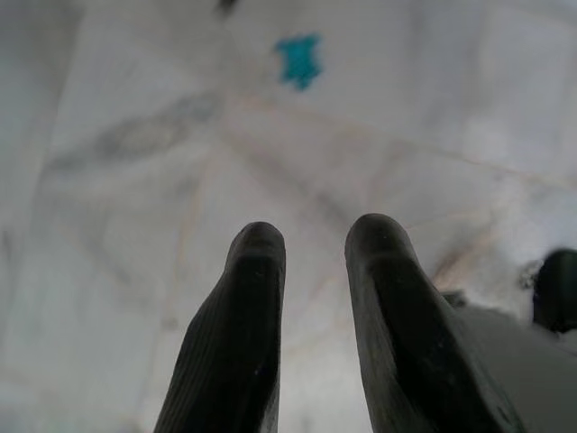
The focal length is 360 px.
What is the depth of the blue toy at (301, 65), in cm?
65.1
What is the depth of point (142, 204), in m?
0.688
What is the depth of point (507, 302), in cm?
59.2
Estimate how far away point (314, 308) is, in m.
0.638
